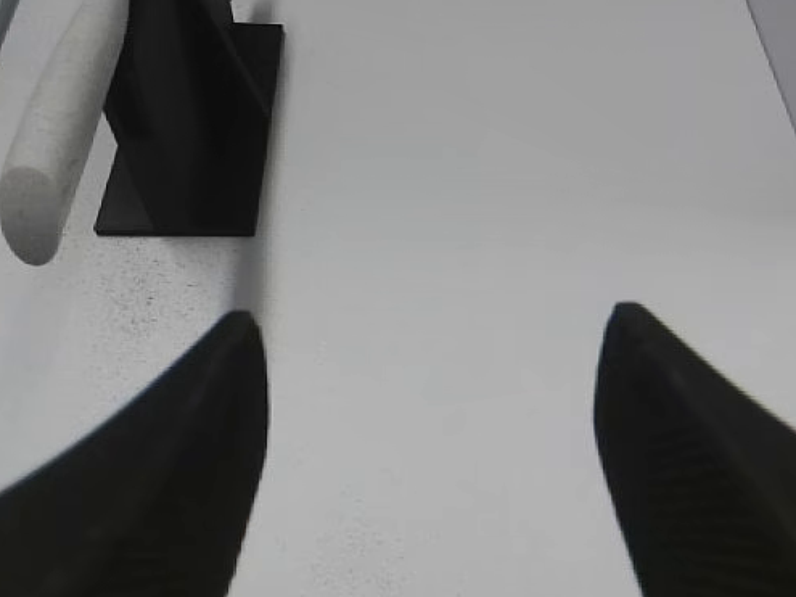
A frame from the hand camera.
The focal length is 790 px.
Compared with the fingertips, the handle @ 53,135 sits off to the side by 11.6 cm to the left.
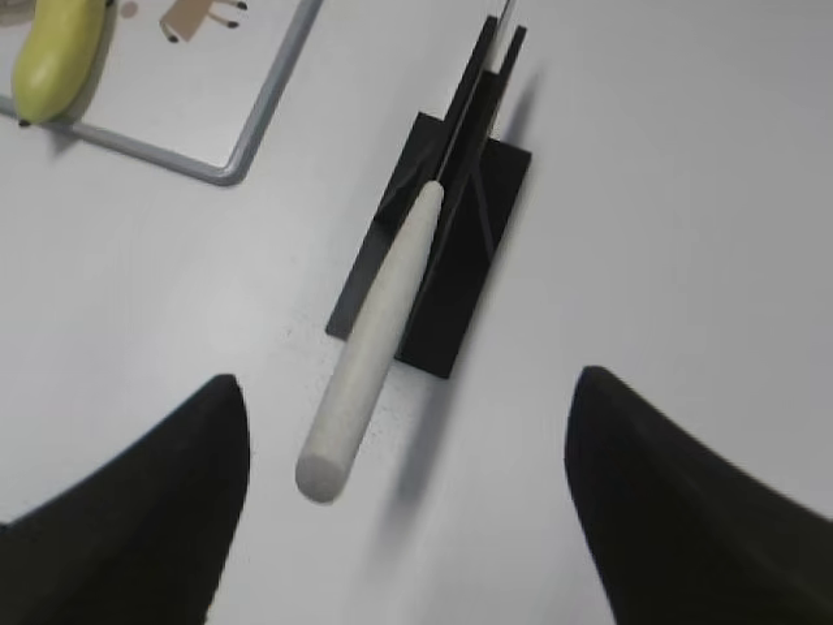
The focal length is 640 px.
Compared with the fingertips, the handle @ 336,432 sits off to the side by 2.5 cm to the left.
